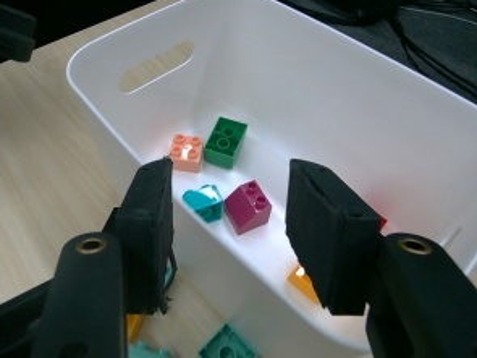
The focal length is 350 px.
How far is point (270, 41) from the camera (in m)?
0.313
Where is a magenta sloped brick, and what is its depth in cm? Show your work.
Pixel: (248, 206)
Edges: (238, 188), (257, 227)
Span in the image = √((257 - 238)² + (227 - 188)²) = 43 px
Physical span ≈ 4.0 cm
Depth = focal length × physical span / span in the image = 350 × 4.0 / 43 = 32.6 cm
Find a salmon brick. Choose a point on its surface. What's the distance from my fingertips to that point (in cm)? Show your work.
Where the fingertips would meet: at (227, 183), depth ≈ 11.2 cm
Salmon brick: at (186, 153), depth ≈ 35.0 cm
Ahead = object depth - fingertip depth = 35.0 - 11.2 = 23.8 cm
Right of the fingertips ≈ -2.2 cm
Down from the fingertips ≈ -1.6 cm
Distance = √(ahead² + right² + down²) = √(23.8² + (-2.2)² + (-1.6)²) = 24.0 cm
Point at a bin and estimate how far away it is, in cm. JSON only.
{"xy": [424, 132], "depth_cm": 25.0}
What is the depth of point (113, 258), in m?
0.064
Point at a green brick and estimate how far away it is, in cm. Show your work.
Pixel: (227, 141)
Edges: (215, 165), (232, 120)
Span in the image = √((232 - 215)² + (165 - 120)²) = 48 px
Physical span ≈ 5.2 cm
Depth = focal length × physical span / span in the image = 350 × 5.2 / 48 = 37.9 cm
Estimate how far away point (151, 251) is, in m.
0.073
